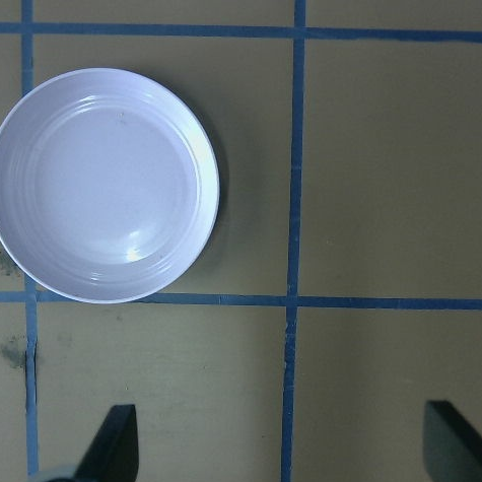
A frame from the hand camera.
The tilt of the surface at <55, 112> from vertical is 53 deg.
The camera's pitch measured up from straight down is 4 deg.
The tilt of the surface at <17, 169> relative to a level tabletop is 36 deg.
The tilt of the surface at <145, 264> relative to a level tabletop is 25 deg.
